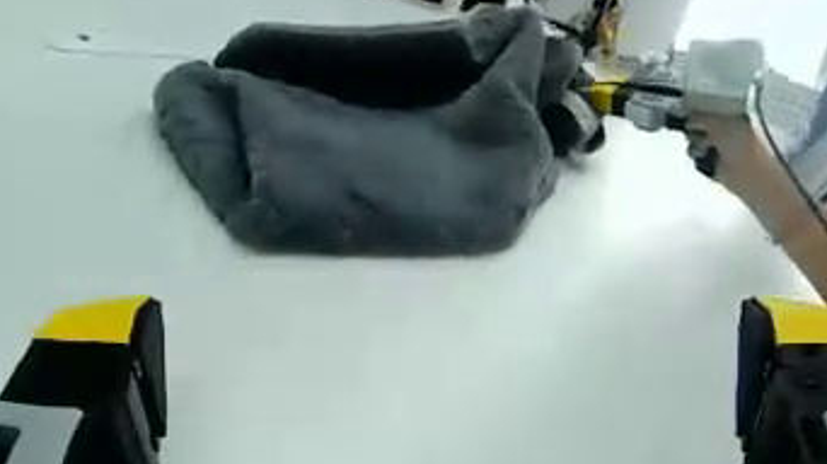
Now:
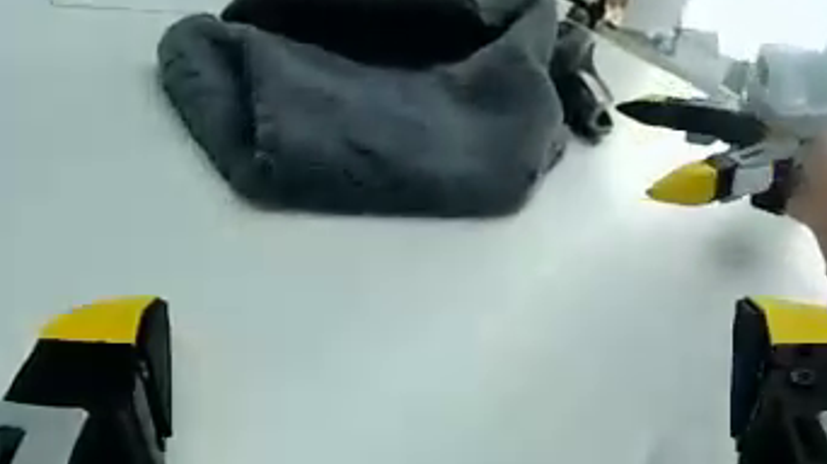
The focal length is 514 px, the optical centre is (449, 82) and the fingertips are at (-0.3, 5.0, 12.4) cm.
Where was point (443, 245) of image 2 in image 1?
[437, 286]
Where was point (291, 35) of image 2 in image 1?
[284, 80]
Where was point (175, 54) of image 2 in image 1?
[170, 102]
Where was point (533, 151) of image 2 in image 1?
[522, 188]
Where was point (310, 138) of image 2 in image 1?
[304, 185]
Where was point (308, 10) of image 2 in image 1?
[300, 57]
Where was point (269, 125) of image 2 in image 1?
[264, 173]
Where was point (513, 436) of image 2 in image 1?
out of view
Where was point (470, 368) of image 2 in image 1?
[462, 402]
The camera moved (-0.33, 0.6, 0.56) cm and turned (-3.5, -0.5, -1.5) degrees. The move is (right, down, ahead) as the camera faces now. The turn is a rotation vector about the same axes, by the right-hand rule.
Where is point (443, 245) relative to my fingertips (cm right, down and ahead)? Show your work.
Same point in image 1: (437, 286)
Lens distortion: small
With the camera's turn undone = (437, 286) rotated by (3.5, 0.5, 1.5) degrees = (437, 250)
Disparity in x = 437 - 443 = -6 px, too small to triangulate
Depth ≈ 22.5 cm
Right of the camera ≈ -0.2 cm
Down from the camera ≈ 7.4 cm
Offset = (right, down, depth) - fingertips = (-0.2, 7.4, 22.5) - (-0.3, 5.0, 12.4) = (0.1, 2.4, 10.1) cm
Between the fingers? no
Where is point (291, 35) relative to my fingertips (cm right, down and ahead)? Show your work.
Same point in image 1: (284, 80)
Lens distortion: small
With the camera's turn undone = (284, 80) rotated by (3.5, 0.5, 1.5) degrees = (289, 44)
Disparity in y = 44 - 35 = 9 px, too small to triangulate
Depth ≈ 34.5 cm
Right of the camera ≈ -11.0 cm
Down from the camera ≈ -3.3 cm
Offset = (right, down, depth) - fingertips = (-11.0, -3.3, 34.5) - (-0.3, 5.0, 12.4) = (-10.7, -8.3, 22.1) cm
Between the fingers? no
